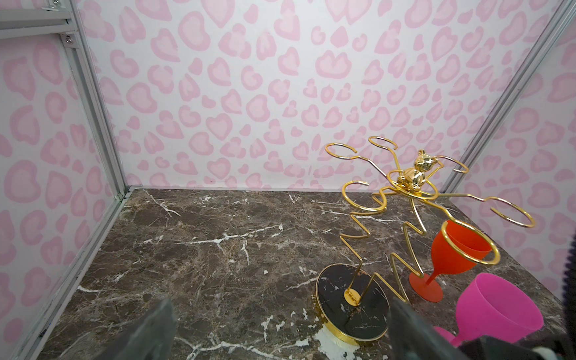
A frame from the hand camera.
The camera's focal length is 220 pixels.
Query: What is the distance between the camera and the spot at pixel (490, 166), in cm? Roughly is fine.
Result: 82cm
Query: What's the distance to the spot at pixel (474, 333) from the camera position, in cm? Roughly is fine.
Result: 36cm
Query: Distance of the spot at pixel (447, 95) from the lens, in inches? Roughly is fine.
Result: 29in
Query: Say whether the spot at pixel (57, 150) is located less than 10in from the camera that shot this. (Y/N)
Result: N
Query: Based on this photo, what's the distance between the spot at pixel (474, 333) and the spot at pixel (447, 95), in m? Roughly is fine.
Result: 0.64m
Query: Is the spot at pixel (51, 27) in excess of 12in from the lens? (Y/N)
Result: Y
